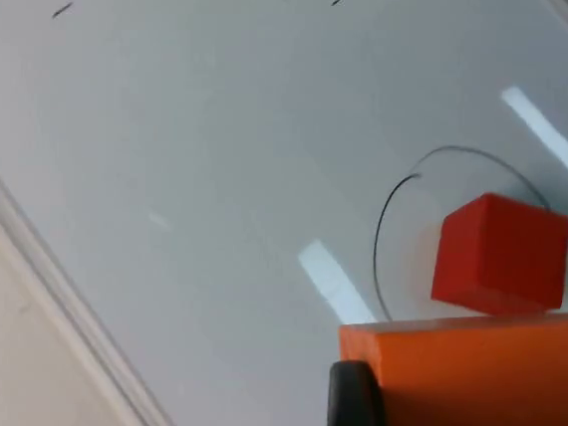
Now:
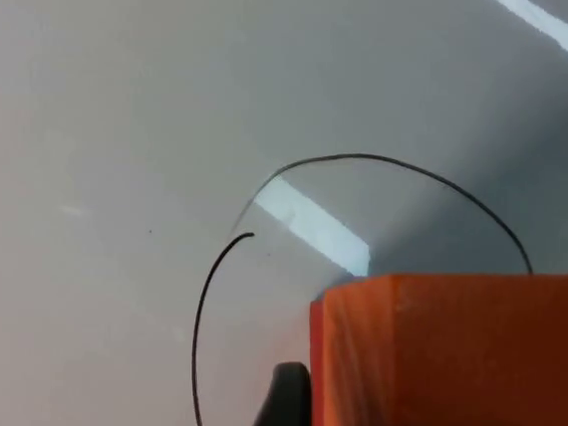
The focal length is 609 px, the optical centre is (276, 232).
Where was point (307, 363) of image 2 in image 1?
[433, 250]
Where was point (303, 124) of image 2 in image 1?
[454, 131]
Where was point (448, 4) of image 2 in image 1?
[542, 94]
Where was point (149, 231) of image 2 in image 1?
[366, 161]
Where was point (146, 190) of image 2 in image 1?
[368, 140]
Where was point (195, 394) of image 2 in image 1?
[373, 247]
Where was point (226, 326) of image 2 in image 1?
[395, 219]
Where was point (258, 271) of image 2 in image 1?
[417, 197]
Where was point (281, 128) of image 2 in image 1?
[443, 130]
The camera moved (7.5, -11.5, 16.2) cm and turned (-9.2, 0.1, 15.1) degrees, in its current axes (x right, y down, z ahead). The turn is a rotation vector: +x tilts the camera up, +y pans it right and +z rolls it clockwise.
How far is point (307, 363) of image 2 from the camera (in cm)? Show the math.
In image 1: (433, 250)
Lens distortion: small
Without the rotation = (433, 250) rotated by (9.2, -0.1, -15.1) degrees = (420, 111)
Shift in y = 111 - 363 = -252 px
Pixels from centre = 111 - 232 = -121 px
Depth = (focal length · move down - pixels from centre · move ahead) / shift = (609 · (-11.5) - (-121) · 16.2) / (-252) = (-7003.5 - (-1960.2)) / (-252) = -5043.3 / (-252) = 20.0 cm
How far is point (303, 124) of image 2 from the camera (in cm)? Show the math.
In image 1: (454, 131)
Lens distortion: small
Without the rotation = (454, 131) rotated by (9.2, -0.1, -15.1) degrees = (414, -18)
Shift in y = -18 - 124 = -142 px
Pixels from centre = -18 - 232 = -250 px
Depth = (focal length · move down - pixels from centre · move ahead) / shift = (609 · (-11.5) - (-250) · 16.2) / (-142) = (-7003.5 - (-4050)) / (-142) = -2953.5 / (-142) = 20.8 cm
